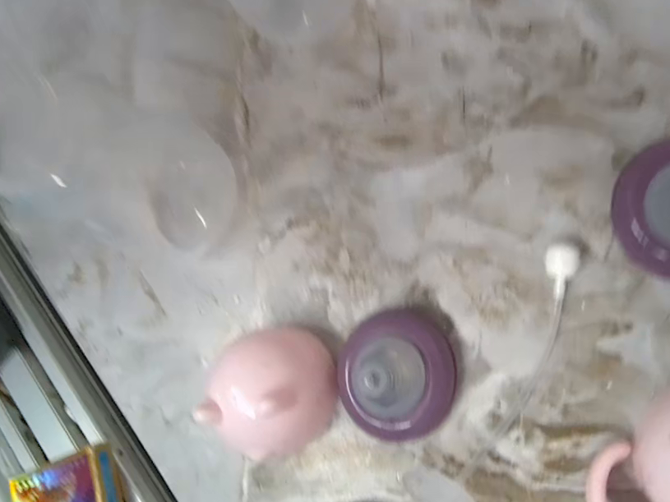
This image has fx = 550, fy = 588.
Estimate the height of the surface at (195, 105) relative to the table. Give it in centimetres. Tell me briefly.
Its height is 0.0 cm.
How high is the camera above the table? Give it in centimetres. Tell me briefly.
The camera is at 30.7 cm.
